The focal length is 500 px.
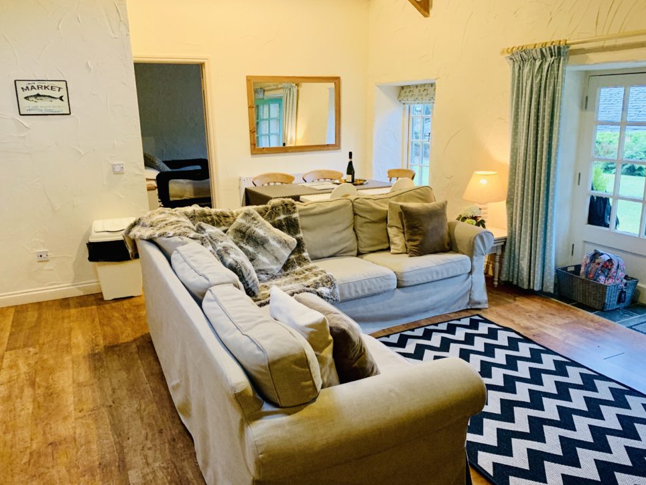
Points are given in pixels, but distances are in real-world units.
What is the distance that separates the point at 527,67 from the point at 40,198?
162 inches

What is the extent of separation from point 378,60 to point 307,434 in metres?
5.56

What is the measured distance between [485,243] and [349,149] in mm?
3190

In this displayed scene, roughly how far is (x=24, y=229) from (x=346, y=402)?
142 inches

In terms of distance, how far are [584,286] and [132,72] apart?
409 centimetres

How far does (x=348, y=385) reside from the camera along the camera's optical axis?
1.63m

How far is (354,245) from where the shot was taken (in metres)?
3.79

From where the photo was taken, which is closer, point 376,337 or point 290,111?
point 376,337

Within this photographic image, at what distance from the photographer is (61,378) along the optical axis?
9.80 feet

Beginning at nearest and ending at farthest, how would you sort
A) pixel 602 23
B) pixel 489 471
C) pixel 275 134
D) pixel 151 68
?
pixel 489 471 < pixel 602 23 < pixel 275 134 < pixel 151 68

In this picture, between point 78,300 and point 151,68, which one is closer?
point 78,300

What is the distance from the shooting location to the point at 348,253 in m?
3.76

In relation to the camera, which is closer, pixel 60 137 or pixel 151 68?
pixel 60 137

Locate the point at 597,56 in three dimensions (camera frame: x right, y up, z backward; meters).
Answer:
(2.00, 1.35, -3.59)

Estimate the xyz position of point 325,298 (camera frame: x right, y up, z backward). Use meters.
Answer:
(0.01, -0.34, -3.08)

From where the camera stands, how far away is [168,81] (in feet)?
26.6

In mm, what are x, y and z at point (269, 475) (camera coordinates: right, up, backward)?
(-149, -644, -1381)

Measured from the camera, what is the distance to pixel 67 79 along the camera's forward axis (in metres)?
3.98

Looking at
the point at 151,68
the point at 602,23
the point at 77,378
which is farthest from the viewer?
the point at 151,68

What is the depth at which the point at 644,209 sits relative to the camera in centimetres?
373

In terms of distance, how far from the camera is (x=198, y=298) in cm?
219

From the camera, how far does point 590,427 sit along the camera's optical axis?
2.43 m

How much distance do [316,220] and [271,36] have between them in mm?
3117
